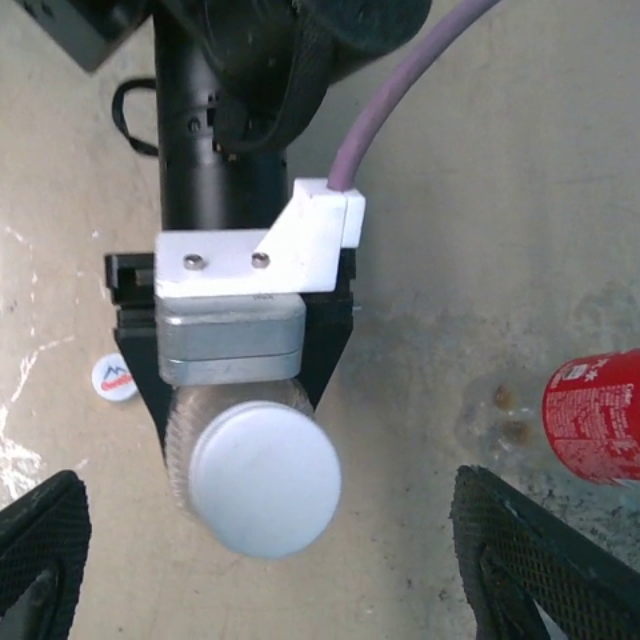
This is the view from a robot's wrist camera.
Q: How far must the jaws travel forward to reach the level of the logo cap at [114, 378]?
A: about 215mm
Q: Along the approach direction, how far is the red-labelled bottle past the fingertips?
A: about 120mm
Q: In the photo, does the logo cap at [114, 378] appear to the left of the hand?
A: yes
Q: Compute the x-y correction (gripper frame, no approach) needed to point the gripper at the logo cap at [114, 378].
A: left: 102mm and down: 122mm
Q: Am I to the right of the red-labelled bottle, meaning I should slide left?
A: no
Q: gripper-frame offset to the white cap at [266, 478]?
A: left: 1mm, down: 25mm and forward: 29mm
